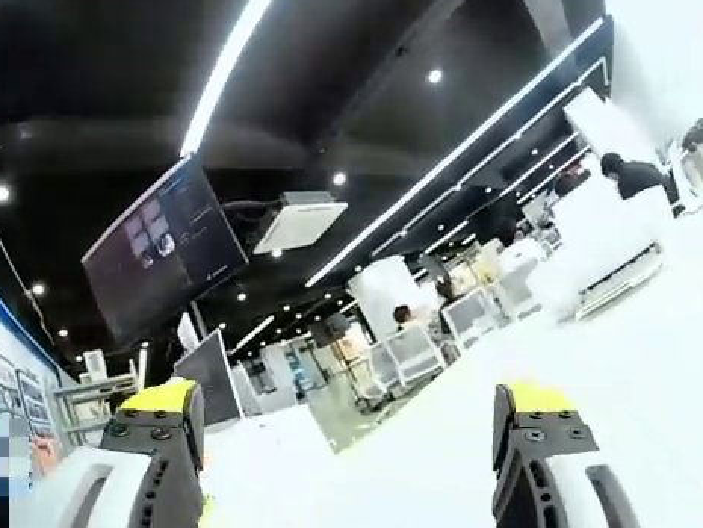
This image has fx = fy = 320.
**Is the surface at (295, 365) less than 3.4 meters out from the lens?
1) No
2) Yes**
1

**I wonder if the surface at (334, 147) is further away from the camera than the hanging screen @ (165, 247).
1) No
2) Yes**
2

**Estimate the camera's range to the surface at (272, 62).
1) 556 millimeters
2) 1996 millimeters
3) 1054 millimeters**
2

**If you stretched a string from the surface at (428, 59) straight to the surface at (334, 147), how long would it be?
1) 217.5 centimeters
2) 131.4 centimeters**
2

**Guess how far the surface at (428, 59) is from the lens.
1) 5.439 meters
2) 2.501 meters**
2

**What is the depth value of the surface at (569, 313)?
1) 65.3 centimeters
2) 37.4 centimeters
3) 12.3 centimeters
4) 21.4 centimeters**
1

